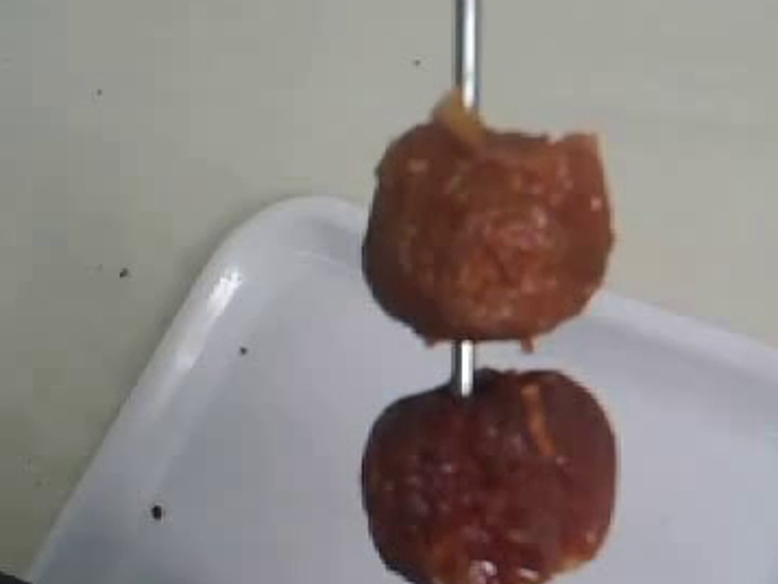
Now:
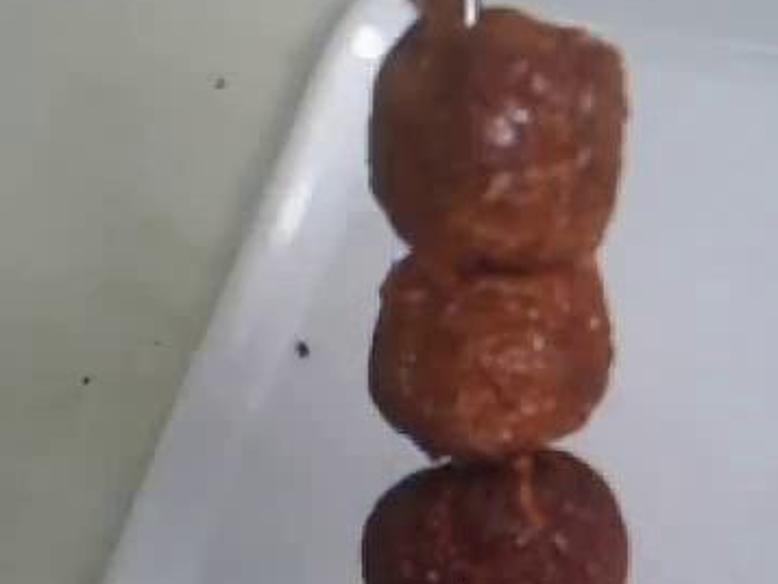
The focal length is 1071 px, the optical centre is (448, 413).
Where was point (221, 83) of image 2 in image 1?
[124, 272]
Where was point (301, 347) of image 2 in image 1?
[156, 510]
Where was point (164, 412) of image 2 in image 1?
[35, 545]
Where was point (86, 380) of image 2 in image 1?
out of view
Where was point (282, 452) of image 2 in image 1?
out of view
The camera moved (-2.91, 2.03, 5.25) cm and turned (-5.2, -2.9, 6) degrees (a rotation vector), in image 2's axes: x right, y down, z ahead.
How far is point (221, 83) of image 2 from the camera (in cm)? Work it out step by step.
Match in image 1: (124, 272)
Lens distortion: small
Without the rotation = (124, 272) rotated by (5.2, 2.9, -6) degrees = (160, 207)
Disparity in y = 207 - 83 = 124 px
Pixels from centre = 207 - 413 = -206 px
Depth = (focal length × move down - pixels from centre × move ahead) / disparity = (1071 × 2.03 - (-206) × 5.25) / 124 = (2174.13 - (-1081.5)) / 124 = 3255.63 / 124 = 26.3 cm
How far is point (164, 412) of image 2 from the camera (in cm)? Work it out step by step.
Match in image 1: (35, 545)
Lens distortion: small
Without the rotation = (35, 545) rotated by (5.2, 2.9, -6) degrees = (110, 484)
Disparity in y = 484 - 412 = 72 px
Pixels from centre = 484 - 413 = 71 px
Depth = (focal length × move down - pixels from centre × move ahead) / disparity = (1071 × 2.03 - 71 × 5.25) / 72 = (2174.13 - 372.75) / 72 = 1801.38 / 72 = 25.0 cm
